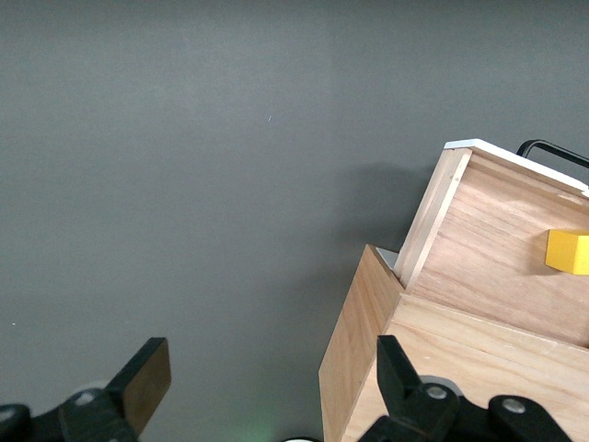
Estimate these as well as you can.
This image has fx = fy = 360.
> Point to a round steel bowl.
I don't see any round steel bowl in this image.
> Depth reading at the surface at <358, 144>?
22.1 in
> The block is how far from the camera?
17.1 in
